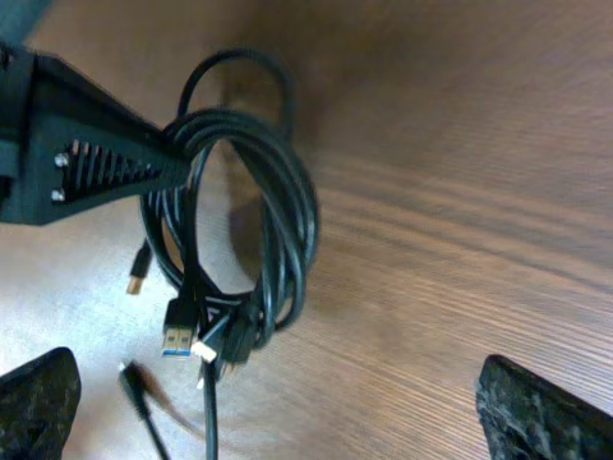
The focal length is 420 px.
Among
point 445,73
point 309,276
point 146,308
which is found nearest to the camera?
point 445,73

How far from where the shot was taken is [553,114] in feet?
0.597

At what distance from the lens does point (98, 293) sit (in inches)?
12.85

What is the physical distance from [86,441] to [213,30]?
0.353 meters

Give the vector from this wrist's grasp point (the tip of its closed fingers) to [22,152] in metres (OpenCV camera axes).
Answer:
(-0.101, -0.064, 0.054)

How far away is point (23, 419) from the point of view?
75 mm

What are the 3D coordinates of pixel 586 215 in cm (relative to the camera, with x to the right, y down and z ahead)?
(11.5, -0.6, 17.9)

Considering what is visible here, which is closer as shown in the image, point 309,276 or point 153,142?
point 153,142

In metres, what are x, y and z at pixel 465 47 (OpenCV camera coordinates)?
(0.073, -0.084, 0.195)

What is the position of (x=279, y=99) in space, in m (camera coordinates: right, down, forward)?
(-0.016, -0.076, 0.240)

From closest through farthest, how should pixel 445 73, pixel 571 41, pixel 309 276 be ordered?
pixel 571 41 < pixel 445 73 < pixel 309 276

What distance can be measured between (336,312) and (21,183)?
0.540ft

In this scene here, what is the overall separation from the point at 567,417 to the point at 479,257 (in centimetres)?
13.2

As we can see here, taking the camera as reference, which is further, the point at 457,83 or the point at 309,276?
the point at 309,276

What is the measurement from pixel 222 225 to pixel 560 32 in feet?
0.647

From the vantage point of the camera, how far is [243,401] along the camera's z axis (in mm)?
267

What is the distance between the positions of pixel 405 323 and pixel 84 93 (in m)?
0.189

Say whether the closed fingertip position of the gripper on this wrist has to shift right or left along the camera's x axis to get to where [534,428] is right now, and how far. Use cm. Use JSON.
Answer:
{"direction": "right", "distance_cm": 5.0}

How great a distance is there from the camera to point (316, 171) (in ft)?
0.763

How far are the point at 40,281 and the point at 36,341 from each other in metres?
0.060

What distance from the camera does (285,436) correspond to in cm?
25.3

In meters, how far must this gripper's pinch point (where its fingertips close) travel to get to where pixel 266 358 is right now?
0.168

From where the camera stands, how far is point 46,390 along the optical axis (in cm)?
8.2

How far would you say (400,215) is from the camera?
0.213 meters

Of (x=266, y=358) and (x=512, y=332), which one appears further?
(x=266, y=358)

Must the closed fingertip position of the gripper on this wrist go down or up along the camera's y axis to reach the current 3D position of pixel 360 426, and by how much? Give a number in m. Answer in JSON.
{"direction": "down", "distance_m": 0.073}

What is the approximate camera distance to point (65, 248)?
0.344m
